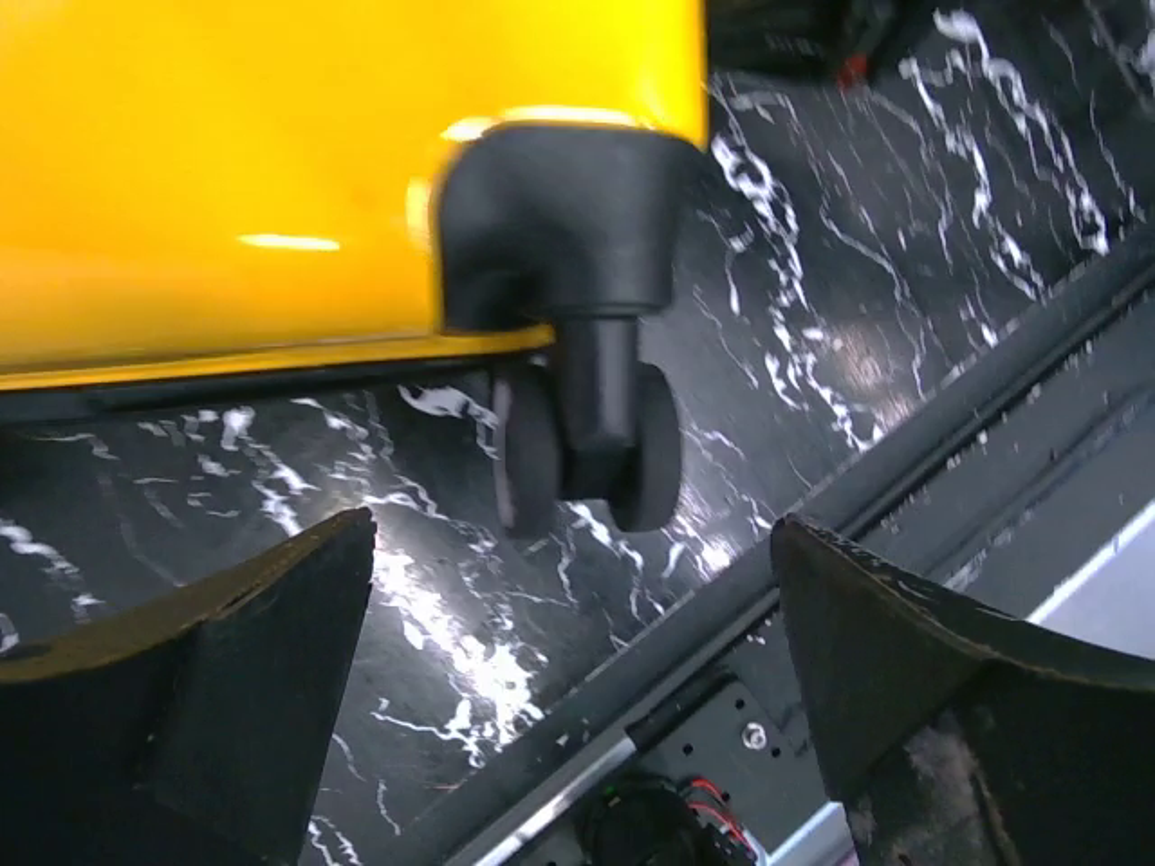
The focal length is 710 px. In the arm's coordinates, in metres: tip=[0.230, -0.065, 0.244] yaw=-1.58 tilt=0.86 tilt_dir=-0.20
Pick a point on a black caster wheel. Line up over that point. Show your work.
Black caster wheel: at (527, 468)
Spot straight below the gripper: (540, 507)
Gap right in the picture ≈ -0.004 m
Gap up in the picture ≈ 0.011 m
Picture right, in the arm's axes = (cos(yaw), sin(yaw)) = (cos(-1.58), sin(-1.58)) = (-0.009, -1.000)
Picture up, in the arm's axes = (-sin(yaw), cos(yaw)) = (1.000, -0.009)
Move = gap right × picture right + gap up × picture up = -0.004 × (-0.009, -1.000) + 0.011 × (1.000, -0.009) = (0.011, 0.004) m
Goal = tip + move = (0.230, -0.065) + (0.011, 0.004) = (0.241, -0.061) m
Distance to move = √(0.011² + 0.004²) = 0.012 m
Lined up before the move (within 0.02 m)? 0.012 < 0.02, so yes
